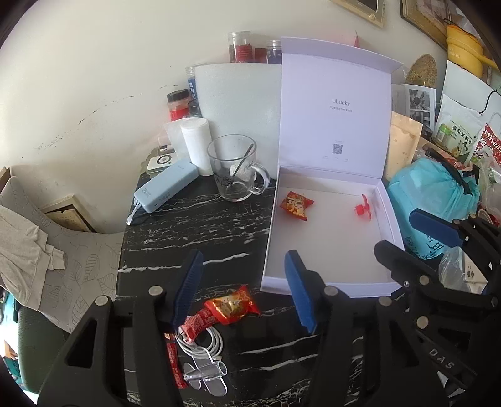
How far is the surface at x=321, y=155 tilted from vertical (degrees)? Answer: 22 degrees
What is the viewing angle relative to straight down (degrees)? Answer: 42 degrees
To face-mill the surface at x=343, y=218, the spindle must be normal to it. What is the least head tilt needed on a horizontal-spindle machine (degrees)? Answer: 89 degrees
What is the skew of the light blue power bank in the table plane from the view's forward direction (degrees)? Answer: 41 degrees
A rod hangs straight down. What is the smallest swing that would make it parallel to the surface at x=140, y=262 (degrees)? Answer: 90 degrees
